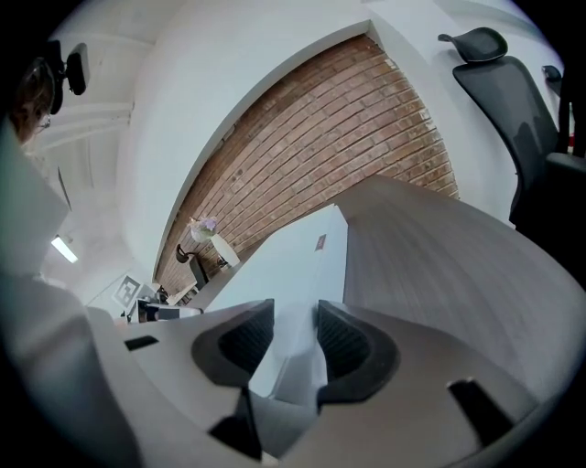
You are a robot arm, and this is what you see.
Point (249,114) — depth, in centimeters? About 63.8 centimeters.
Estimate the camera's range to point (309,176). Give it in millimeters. I'd say 723 millimeters.
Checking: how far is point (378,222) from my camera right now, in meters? Close to 0.260 meters.
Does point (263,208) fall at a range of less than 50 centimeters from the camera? No
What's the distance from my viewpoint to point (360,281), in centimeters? The camera is 17.0 centimeters from point (360,281).
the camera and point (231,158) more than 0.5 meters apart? Yes
